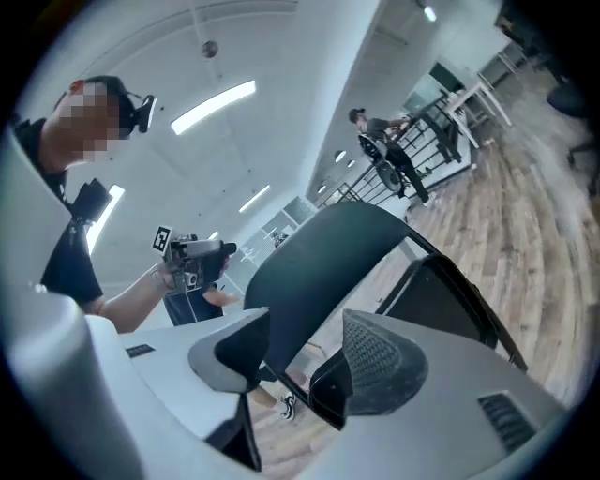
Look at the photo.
What is the depth value of pixel <239, 277> in feet? Answer in a sentence. I'd say 15.4 feet.
Depth reading at pixel <382, 278> in feet? Tell me briefly. Somewhere near 4.7 feet.
Pixel <276, 191> or pixel <364, 289>: which one is farther away from the camera? Answer in a sentence. Pixel <276, 191> is the farther one.
For this photo, is pixel <215, 154> or pixel <214, 217> closer to the camera? Tell me briefly. Closer: pixel <215, 154>
Estimate how far pixel <239, 277> lies from pixel <276, 191> in the physical scene. Give it in feet. Tell me briefly. Somewhere around 11.0 feet.
Say how far pixel <215, 154> is from pixel <387, 159>. Give it in feet. Answer in a sentence. I get 10.9 feet.
Looking at this photo, what's the depth of pixel <387, 159> in feet? Answer in a sentence. I'd say 5.0 feet.
